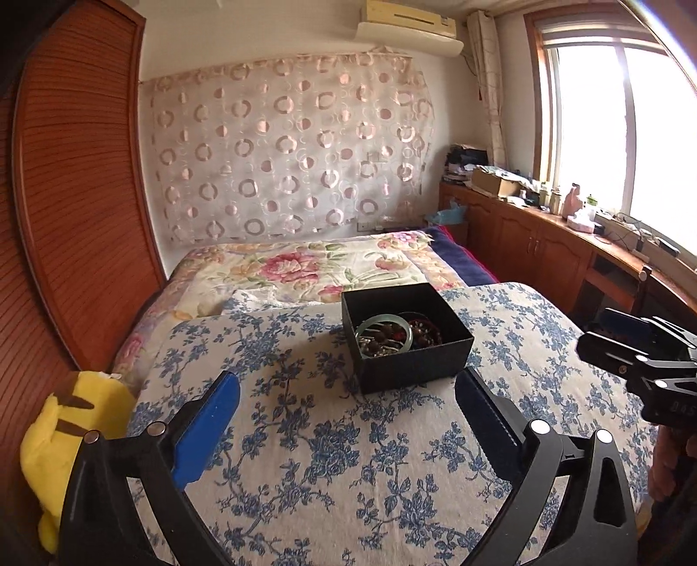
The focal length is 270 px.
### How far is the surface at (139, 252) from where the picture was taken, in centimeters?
It's 91.0 cm away.

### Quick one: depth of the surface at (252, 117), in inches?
Around 61.7 in.

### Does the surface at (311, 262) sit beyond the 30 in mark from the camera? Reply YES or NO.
YES.

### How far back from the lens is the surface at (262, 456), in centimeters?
It's about 21.3 cm away.

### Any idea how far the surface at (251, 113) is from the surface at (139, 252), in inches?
About 52.6 in.

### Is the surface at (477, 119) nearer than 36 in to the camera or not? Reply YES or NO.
NO.

